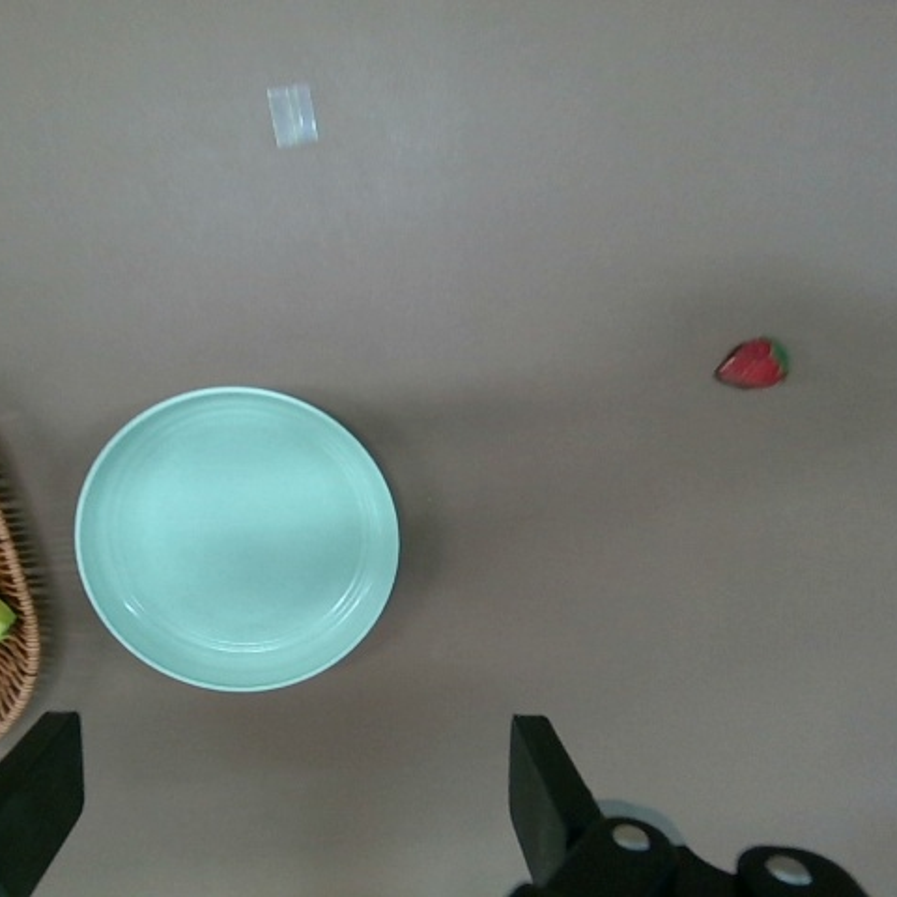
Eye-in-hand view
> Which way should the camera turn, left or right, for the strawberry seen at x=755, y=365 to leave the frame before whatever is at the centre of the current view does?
left
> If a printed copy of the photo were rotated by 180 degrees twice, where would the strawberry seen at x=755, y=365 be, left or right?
right
